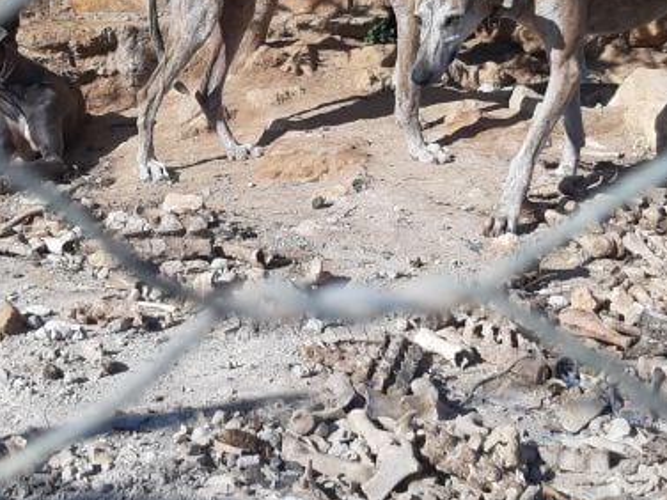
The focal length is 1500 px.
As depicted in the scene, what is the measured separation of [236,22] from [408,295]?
19.3 feet

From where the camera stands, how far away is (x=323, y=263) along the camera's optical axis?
17.2ft

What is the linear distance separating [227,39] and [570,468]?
3.76 metres

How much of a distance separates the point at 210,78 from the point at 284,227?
4.74 ft

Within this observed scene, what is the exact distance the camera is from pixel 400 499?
3642 mm

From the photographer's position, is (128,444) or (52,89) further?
(52,89)

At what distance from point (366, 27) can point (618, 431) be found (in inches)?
164

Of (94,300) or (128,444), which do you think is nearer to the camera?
(128,444)

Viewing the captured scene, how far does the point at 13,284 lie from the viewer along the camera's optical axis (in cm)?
503

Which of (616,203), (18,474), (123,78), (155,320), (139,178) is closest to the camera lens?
(616,203)

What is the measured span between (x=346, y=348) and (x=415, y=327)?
0.31 meters

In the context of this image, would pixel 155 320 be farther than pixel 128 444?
Yes

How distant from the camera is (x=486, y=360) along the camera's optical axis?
4475 millimetres

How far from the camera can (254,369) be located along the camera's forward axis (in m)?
4.27

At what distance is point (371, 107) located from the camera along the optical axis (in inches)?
289

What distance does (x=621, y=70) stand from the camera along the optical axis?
7.92 m

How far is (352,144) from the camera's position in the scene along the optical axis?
6.69 metres

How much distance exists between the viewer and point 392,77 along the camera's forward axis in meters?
7.62

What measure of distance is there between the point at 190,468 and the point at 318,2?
463cm

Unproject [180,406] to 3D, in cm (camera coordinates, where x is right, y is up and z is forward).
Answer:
(-41, -42, 403)

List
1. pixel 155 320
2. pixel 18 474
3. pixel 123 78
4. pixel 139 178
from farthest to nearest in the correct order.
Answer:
1. pixel 123 78
2. pixel 139 178
3. pixel 155 320
4. pixel 18 474

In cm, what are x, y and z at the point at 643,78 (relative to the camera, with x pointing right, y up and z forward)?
(139, 77, 690)

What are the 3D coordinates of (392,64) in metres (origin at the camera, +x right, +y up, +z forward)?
(0.30, 0.94, 7.66)
